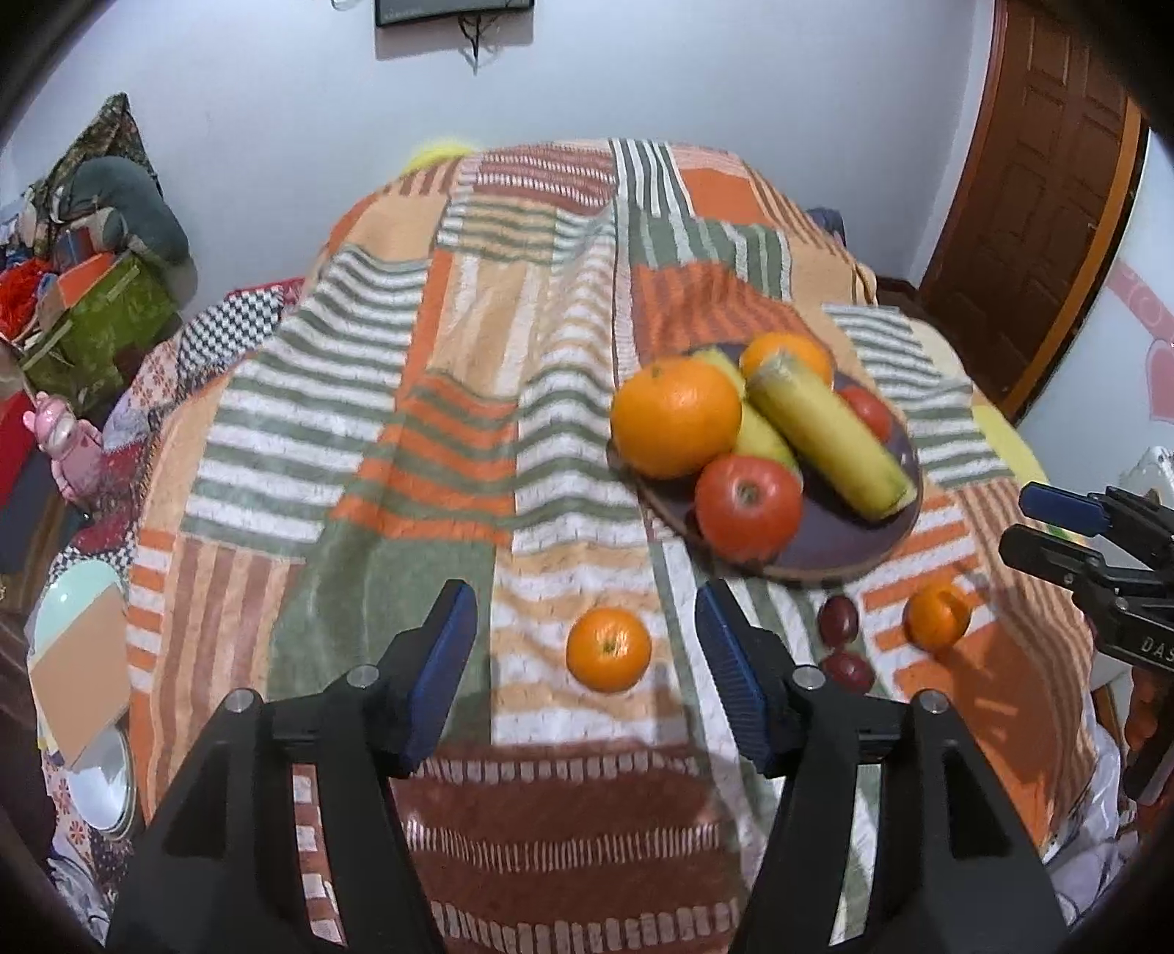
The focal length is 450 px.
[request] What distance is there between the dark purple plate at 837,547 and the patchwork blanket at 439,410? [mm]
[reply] 238 millimetres
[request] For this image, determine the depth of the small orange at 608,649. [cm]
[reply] 16.2 centimetres
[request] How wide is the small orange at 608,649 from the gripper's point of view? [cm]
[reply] 3.4 centimetres
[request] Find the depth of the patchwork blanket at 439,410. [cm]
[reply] 25.7 centimetres
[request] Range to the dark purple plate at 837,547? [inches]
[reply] 8.3 inches
